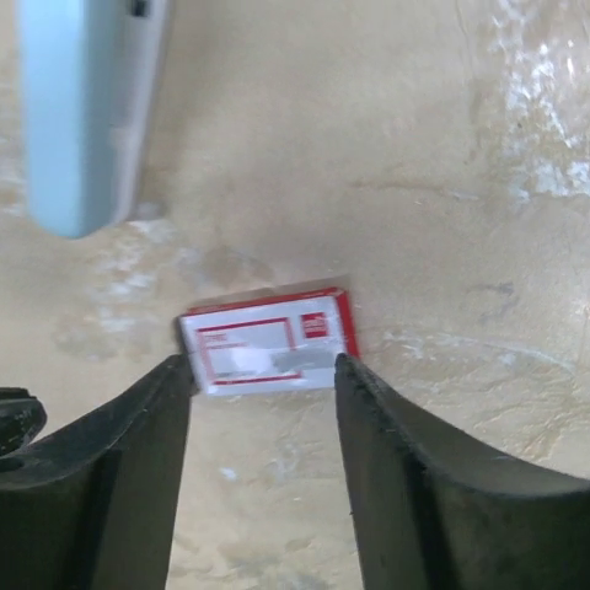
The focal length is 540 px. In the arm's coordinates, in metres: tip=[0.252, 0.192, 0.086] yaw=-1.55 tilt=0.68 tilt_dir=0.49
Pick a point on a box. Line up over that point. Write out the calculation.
Box: at (264, 344)
Going straight down, the gripper lands at: (320, 332)
Offset right in the image ≈ -0.023 m
Offset up in the image ≈ -0.009 m
Image right, in the arm's axes = (cos(yaw), sin(yaw)) = (cos(-1.55), sin(-1.55)) = (0.021, -1.000)
Image up, in the arm's axes = (-sin(yaw), cos(yaw)) = (1.000, 0.021)
Move = offset right · image right + offset up · image up = -0.023 · (0.021, -1.000) + (-0.009) · (1.000, 0.021) = (-0.009, 0.023) m
Target = tip + move = (0.252, 0.192) + (-0.009, 0.023) = (0.243, 0.215) m
Distance to move = √((-0.009)² + 0.023²) = 0.025 m
Lined up to begin with (within 0.02 m)? 0.025 ≥ 0.02, so no
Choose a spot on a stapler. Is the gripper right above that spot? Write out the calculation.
Stapler: at (91, 39)
Going straight down, the gripper lands at: (320, 332)
Offset right in the image ≈ -0.067 m
Offset up in the image ≈ 0.102 m
Image right, in the arm's axes = (cos(yaw), sin(yaw)) = (cos(-1.55), sin(-1.55)) = (0.021, -1.000)
Image up, in the arm's axes = (-sin(yaw), cos(yaw)) = (1.000, 0.021)
Move = offset right · image right + offset up · image up = -0.067 · (0.021, -1.000) + 0.102 · (1.000, 0.021) = (0.101, 0.069) m
Target = tip + move = (0.252, 0.192) + (0.101, 0.069) = (0.353, 0.261) m
Distance to move = √(0.101² + 0.069²) = 0.122 m
Lined up (within 0.02 m)? 0.122 ≥ 0.02, so no
